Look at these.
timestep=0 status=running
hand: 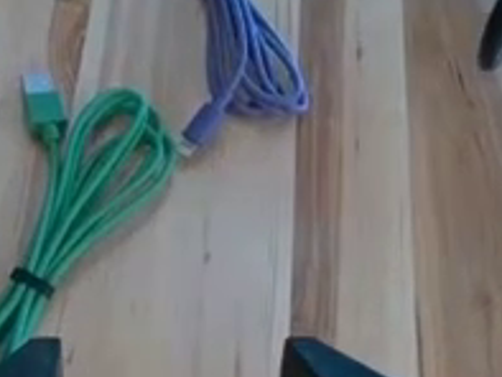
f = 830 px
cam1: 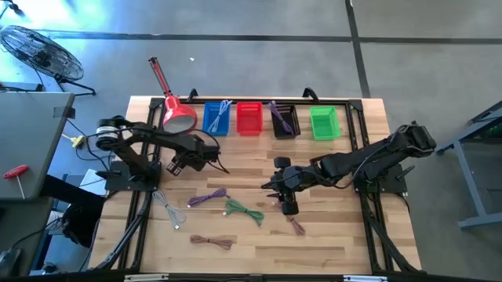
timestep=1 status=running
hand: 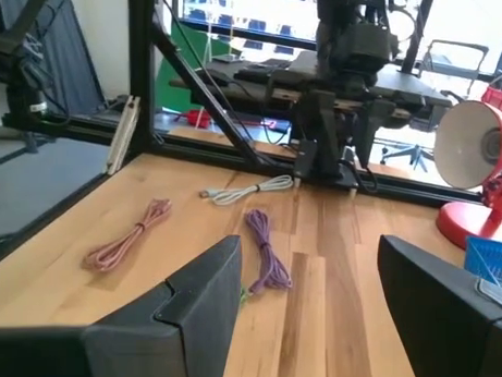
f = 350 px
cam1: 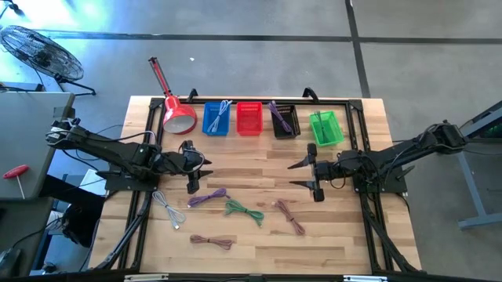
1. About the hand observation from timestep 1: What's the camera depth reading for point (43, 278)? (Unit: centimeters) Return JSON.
{"answer_cm": 39.3}
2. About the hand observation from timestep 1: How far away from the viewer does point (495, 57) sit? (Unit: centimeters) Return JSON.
{"answer_cm": 300.5}
